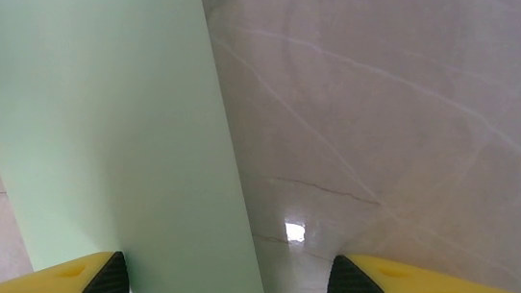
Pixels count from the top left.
Q: How far must I push the gripper forward so the fingertips line up with the pale green paper sheet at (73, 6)? I need it in inches.
A: 1.2 in
Q: Determine the lateral and vertical displacement of the end effector required to align it with the pale green paper sheet in the tool frame. I need it in inches.
A: Left 1.6 in and up 2.3 in
